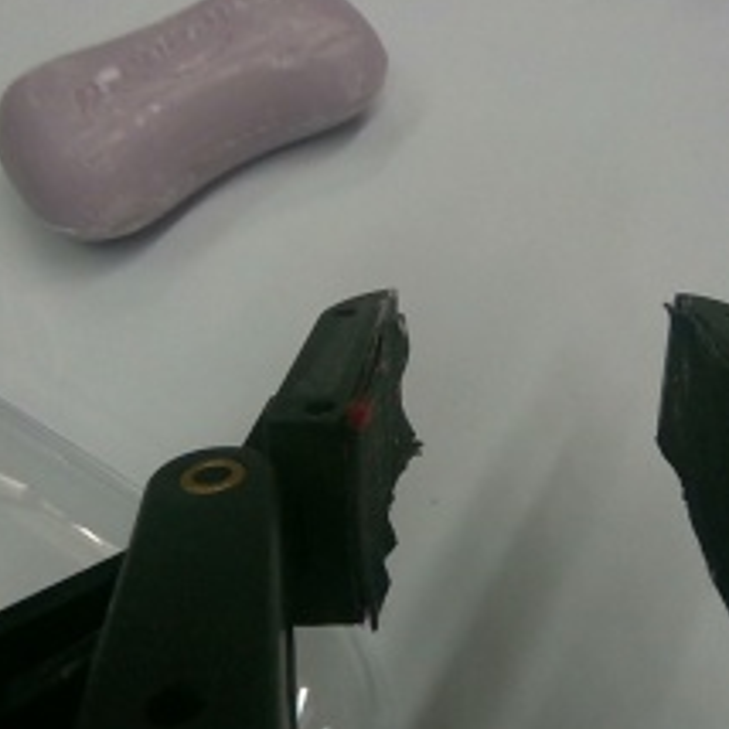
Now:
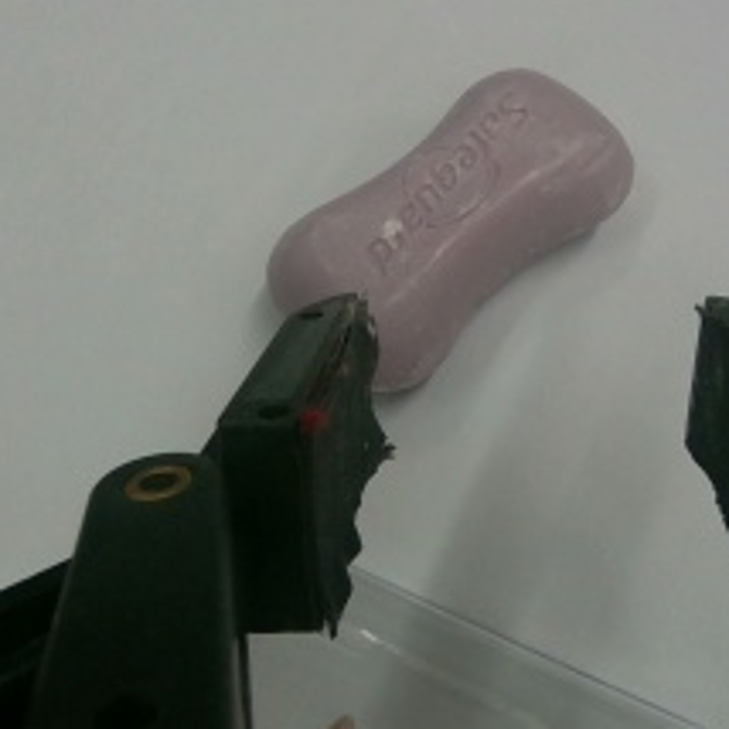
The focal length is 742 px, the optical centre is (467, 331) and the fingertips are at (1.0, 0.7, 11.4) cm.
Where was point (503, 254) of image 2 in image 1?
[225, 121]
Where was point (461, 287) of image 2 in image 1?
[170, 142]
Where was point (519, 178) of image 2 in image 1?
[248, 47]
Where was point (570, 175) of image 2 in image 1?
[304, 53]
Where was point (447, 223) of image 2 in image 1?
[165, 77]
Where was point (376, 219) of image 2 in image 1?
[95, 67]
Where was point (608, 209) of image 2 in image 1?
[349, 99]
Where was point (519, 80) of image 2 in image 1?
out of view
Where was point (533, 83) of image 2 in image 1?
out of view
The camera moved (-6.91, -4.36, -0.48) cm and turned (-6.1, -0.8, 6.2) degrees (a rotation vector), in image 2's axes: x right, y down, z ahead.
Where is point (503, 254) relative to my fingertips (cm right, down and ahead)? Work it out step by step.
In image 1: (225, 121)
Lens distortion: small
With the camera's turn undone = (225, 121) rotated by (6.1, 0.8, -6.2) degrees = (202, 62)
Disparity in x = 202 − 503 = -301 px
Pixels from centre = 202 − 467 = -265 px
Depth = (focal length × move right − pixels from centre × move ahead) ÷ disparity = (742 × (-6.91) − (-265) × (-0.48)) ÷ (-301) = (-5127.22 − 127.2) ÷ (-301) = -5254.42 ÷ (-301) = 17.5 cm
Right of the camera = (x − centre x) × depth ÷ focal length = (503 − 467) × 17.5 ÷ 742 = 0.8 cm
Down from the camera = (y − centre y) × depth ÷ focal length = (254 − 331) × 17.5 ÷ 742 = -1.8 cm
From the fingertips = (right, down, depth) − fingertips = (0.8, -1.8, 17.5) − (1.0, 0.7, 11.4) = (-0.2, -2.5, 6.1) cm
Is that point where the fingertips would close? no
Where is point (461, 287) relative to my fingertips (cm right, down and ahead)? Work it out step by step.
In image 1: (170, 142)
Lens distortion: small
With the camera's turn undone = (170, 142) rotated by (6.1, 0.8, -6.2) degrees = (149, 91)
Disparity in x = 149 − 461 = -312 px
Pixels from centre = 149 − 467 = -318 px
Depth = (focal length × move right − pixels from centre × move ahead) ÷ disparity = (742 × (-6.91) − (-318) × (-0.48)) ÷ (-312) = (-5127.22 − 152.64) ÷ (-312) = -5279.86 ÷ (-312) = 16.9 cm
Right of the camera = (x − centre x) × depth ÷ focal length = (461 − 467) × 16.9 ÷ 742 = -0.1 cm
Down from the camera = (y − centre y) × depth ÷ focal length = (287 − 331) × 16.9 ÷ 742 = -1.0 cm
From the fingertips = (right, down, depth) − fingertips = (-0.1, -1.0, 16.9) − (1.0, 0.7, 11.4) = (-1.1, -1.7, 5.5) cm
Is that point where the fingertips would close? no
